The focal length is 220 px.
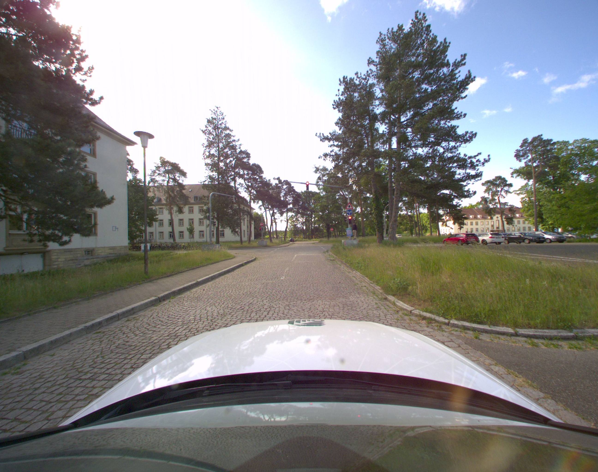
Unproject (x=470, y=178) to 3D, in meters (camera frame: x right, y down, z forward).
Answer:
(15.42, -5.14, 20.56)

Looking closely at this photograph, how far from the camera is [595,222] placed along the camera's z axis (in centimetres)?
2113

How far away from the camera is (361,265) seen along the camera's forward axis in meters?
9.68

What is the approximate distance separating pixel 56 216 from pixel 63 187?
2.80 metres

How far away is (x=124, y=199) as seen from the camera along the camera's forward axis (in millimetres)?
23270

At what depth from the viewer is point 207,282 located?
28.6 ft

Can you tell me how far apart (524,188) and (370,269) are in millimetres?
93529

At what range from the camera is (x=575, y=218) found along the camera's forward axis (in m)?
25.0

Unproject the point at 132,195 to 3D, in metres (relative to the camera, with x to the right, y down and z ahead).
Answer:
(-26.21, -5.98, 34.32)

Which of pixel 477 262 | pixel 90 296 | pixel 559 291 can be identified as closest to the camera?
pixel 559 291

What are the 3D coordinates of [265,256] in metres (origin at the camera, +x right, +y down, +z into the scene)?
(-3.30, 1.91, 19.65)

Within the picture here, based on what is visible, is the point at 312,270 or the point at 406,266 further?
the point at 312,270

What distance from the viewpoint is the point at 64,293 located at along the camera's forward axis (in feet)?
18.1

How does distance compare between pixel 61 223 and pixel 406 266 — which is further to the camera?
pixel 61 223

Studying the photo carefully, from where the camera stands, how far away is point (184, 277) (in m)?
8.94

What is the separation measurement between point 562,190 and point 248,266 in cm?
3326

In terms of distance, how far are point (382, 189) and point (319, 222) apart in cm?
2608

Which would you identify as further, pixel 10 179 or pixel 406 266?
pixel 10 179

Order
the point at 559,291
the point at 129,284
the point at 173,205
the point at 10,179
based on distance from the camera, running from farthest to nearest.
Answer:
the point at 173,205
the point at 10,179
the point at 129,284
the point at 559,291

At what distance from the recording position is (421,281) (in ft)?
19.9

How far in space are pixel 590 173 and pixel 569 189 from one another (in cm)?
192

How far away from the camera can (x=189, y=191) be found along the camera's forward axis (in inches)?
2717

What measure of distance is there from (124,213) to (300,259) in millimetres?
20341
